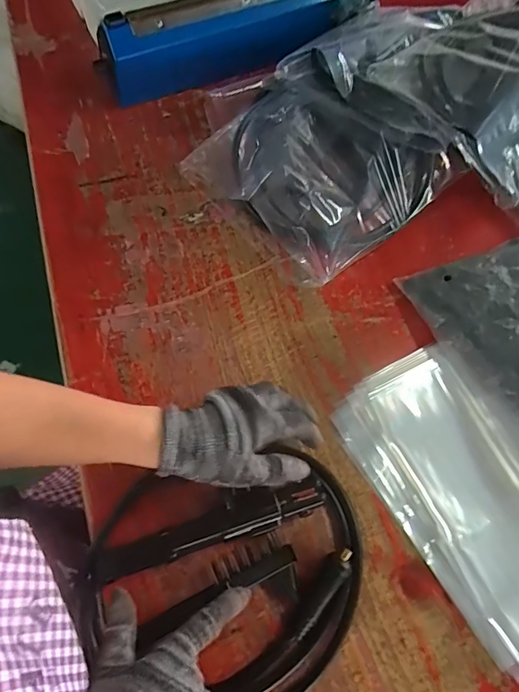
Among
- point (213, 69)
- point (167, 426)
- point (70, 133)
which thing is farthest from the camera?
point (213, 69)

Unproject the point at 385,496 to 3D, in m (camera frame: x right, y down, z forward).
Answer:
(0.121, 0.145, 0.427)

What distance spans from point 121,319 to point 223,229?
0.163 m

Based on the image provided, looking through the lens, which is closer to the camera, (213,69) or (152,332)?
(152,332)

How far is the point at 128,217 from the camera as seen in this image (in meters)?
0.526

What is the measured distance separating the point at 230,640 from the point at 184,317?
11.96 inches

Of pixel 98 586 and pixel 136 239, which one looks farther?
pixel 136 239

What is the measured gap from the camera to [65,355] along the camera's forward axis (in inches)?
17.80

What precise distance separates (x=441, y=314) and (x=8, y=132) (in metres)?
1.724

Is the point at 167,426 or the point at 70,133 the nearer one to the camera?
the point at 167,426

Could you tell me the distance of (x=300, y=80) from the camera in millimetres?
599

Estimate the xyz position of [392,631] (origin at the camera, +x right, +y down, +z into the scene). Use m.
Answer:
(0.116, 0.248, 0.385)

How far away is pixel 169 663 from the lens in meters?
0.295

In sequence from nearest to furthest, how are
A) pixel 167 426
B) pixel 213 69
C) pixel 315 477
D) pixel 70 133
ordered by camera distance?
1. pixel 167 426
2. pixel 315 477
3. pixel 70 133
4. pixel 213 69

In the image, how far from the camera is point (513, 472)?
453 mm

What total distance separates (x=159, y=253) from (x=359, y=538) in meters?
0.368

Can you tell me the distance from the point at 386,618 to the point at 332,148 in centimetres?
53.3

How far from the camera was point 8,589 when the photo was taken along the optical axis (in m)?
0.260

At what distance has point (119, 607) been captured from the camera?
330mm

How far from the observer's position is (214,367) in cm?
46.3

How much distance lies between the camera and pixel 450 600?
396 mm

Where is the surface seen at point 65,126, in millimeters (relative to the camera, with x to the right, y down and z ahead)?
(-252, -284, 575)

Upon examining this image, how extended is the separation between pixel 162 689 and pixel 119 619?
6.1 centimetres
